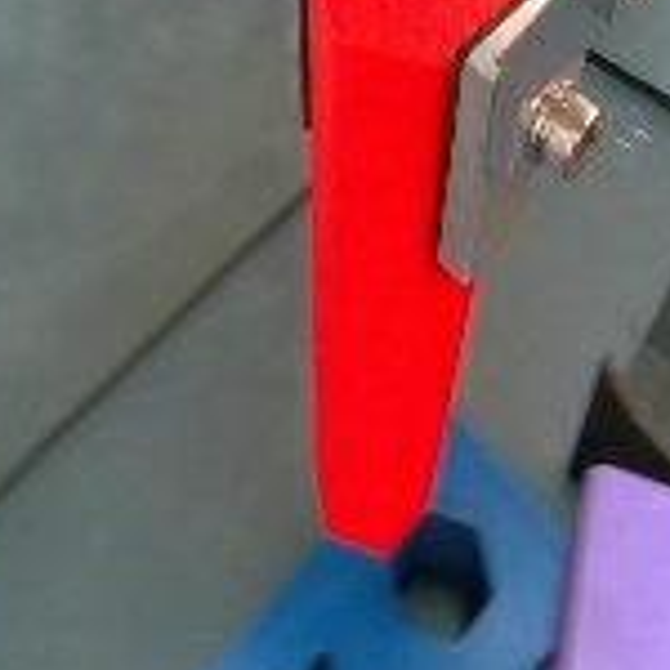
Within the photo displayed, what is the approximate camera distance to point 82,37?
382mm

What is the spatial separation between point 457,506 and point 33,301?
0.236 meters

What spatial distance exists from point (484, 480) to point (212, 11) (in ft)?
0.867

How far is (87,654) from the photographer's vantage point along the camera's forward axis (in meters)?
0.334

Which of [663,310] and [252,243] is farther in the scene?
[252,243]

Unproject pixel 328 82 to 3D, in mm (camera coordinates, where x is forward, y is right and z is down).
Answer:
(134, -1, -37)

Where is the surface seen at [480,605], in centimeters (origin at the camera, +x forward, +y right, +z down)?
(31.0, 6.4, 8.9)

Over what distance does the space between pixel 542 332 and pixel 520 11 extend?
0.295 metres

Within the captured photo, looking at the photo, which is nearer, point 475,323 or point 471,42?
point 471,42

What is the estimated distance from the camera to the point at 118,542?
358 mm

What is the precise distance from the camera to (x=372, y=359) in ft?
0.580

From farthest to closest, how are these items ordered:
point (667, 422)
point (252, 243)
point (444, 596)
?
point (252, 243)
point (667, 422)
point (444, 596)

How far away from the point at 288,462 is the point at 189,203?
13.2 cm

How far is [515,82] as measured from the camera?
114 millimetres

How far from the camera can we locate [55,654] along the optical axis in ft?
1.098

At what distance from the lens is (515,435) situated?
1.215ft

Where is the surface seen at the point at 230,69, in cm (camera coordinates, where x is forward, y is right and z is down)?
(42.4, -6.4, -12.2)

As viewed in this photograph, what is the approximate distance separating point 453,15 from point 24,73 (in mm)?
310

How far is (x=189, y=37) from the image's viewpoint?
0.412 meters

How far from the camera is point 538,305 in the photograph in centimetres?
40.7

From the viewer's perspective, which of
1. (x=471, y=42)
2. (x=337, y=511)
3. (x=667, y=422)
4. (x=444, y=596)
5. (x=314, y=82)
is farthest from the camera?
(x=667, y=422)

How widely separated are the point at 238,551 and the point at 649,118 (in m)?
0.350

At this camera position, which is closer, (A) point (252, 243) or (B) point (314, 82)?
(B) point (314, 82)
